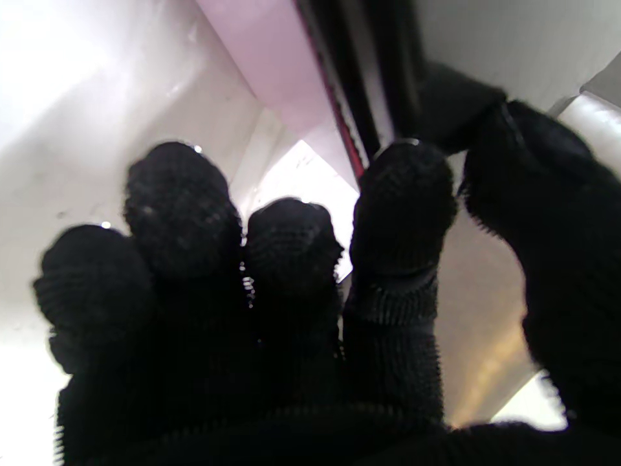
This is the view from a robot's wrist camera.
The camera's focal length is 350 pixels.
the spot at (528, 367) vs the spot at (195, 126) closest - the spot at (195, 126)
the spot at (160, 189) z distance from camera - 73 millimeters
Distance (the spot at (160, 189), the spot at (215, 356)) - 39 millimeters
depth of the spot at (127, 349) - 74 millimeters
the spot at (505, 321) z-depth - 336 millimeters
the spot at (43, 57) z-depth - 82 millimeters
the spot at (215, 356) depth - 79 millimeters
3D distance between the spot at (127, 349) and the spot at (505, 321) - 346 millimeters
